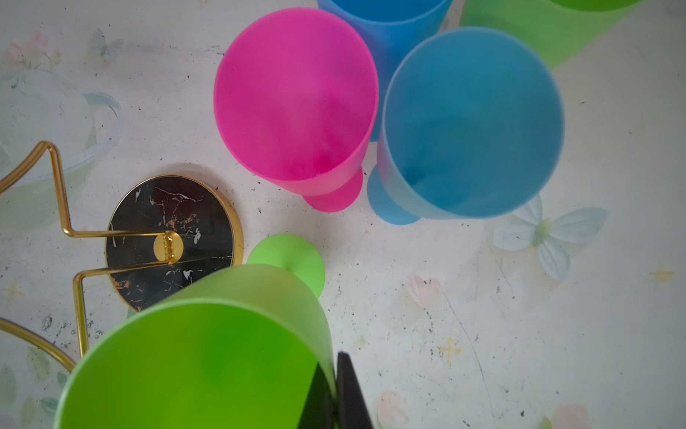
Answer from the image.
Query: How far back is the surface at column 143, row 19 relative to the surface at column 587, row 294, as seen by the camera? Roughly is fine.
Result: roughly 4 centimeters
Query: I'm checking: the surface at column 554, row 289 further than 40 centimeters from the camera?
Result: no
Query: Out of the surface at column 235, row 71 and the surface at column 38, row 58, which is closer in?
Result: the surface at column 235, row 71
